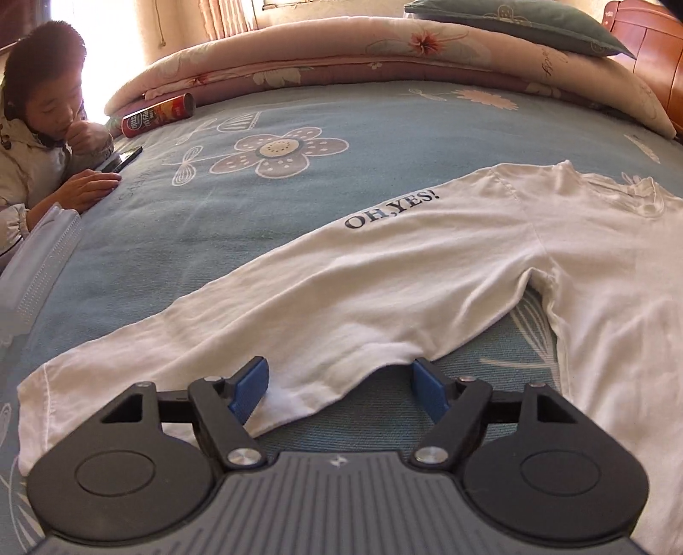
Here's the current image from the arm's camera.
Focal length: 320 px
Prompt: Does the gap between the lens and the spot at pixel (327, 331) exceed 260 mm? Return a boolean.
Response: False

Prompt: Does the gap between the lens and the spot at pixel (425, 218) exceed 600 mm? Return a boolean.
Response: False

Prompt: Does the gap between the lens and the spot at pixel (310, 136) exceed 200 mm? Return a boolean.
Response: True

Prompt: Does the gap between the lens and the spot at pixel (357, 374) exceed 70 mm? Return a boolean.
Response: True

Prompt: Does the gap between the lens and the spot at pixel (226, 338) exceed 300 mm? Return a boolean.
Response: False

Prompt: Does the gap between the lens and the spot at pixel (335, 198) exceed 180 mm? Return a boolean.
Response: True

